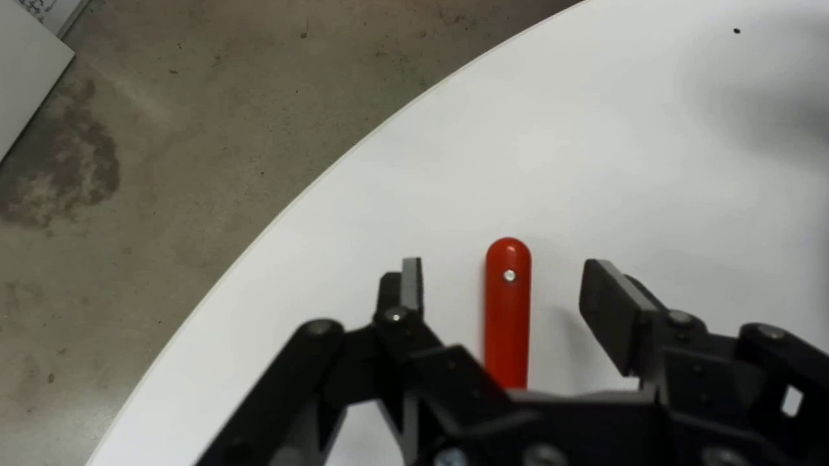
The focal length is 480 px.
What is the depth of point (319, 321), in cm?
11.5
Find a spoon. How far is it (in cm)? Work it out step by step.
Position in the image: (508, 316)
Opposite edges: (484, 312), (530, 313)
Apparent size = sqrt((530 - 484)^2 + (313 - 312)^2) = 46 px
Actual size ≈ 1.8 cm
Depth = focal length * actual size / apparent size = 480 * 1.8 / 46 = 18.8 cm
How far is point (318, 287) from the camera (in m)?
0.204
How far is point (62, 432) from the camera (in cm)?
91.5
